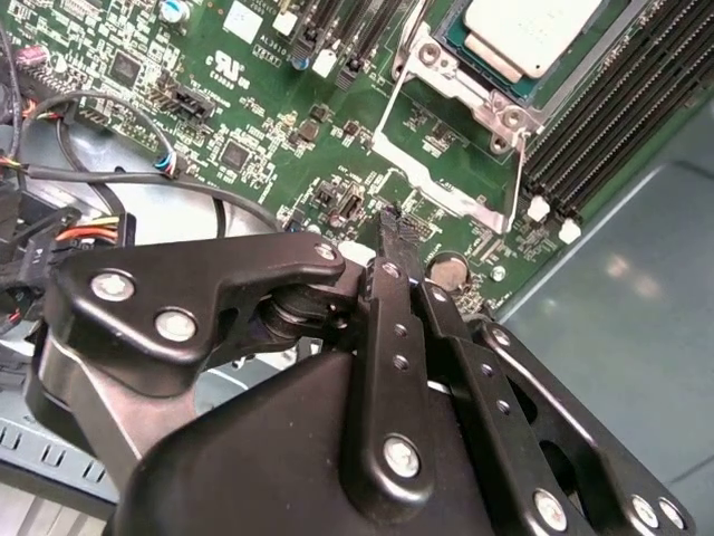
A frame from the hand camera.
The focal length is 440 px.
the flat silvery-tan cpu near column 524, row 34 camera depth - 17.5 centimetres
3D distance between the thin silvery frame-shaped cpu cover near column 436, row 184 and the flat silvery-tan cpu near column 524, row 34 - 7.1 centimetres
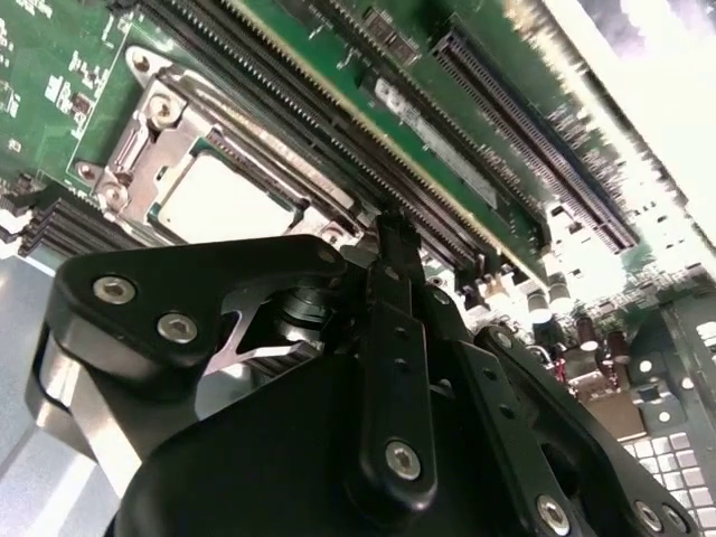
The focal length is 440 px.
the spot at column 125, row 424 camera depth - 6.5 centimetres
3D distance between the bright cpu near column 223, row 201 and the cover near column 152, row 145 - 2.9 centimetres
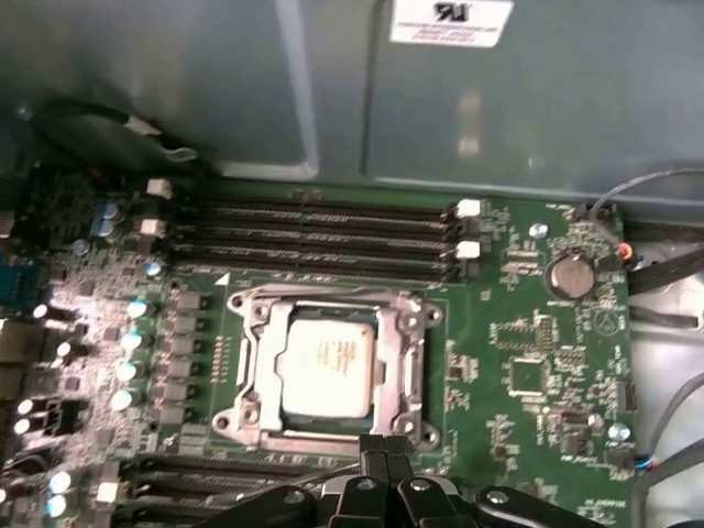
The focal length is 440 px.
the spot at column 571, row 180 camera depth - 20.5 centimetres
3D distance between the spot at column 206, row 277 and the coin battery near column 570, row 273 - 17.7 centimetres
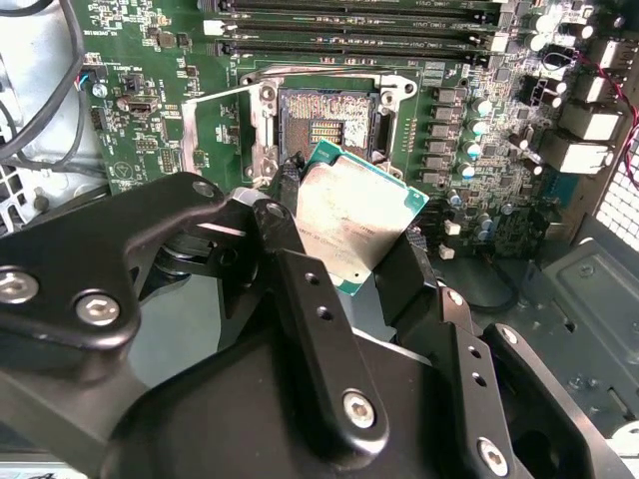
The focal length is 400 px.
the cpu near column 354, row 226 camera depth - 14.2 centimetres
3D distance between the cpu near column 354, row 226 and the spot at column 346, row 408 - 8.5 centimetres
